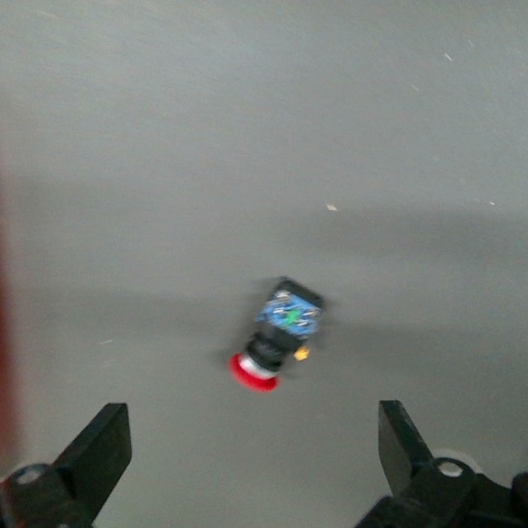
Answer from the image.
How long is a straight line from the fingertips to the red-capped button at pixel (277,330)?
The gap is 12.6 centimetres.
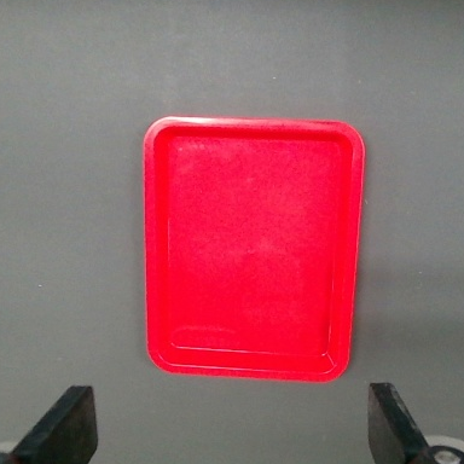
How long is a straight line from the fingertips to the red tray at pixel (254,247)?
The gap is 44.9 centimetres.
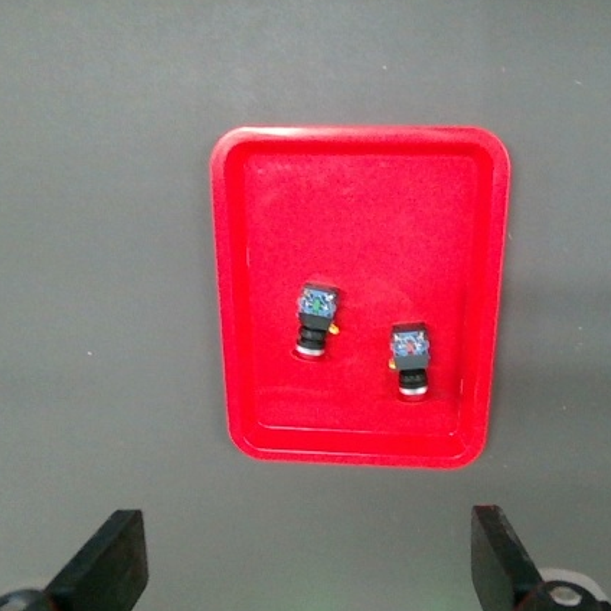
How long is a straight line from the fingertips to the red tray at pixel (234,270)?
The gap is 40.2 centimetres.
